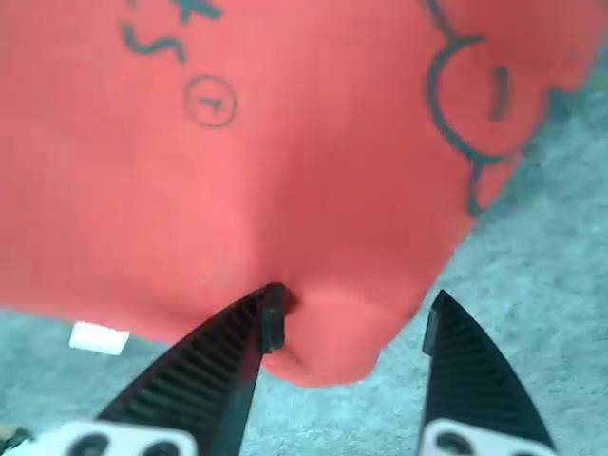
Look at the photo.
| the spot at pixel (499, 230) depth (centimeters) | 14 |
| Distance (the spot at pixel (312, 388), the spot at pixel (499, 230)) (centimeters) | 11 |
| the spot at pixel (130, 421) depth (from camera) (centimeters) | 8 |
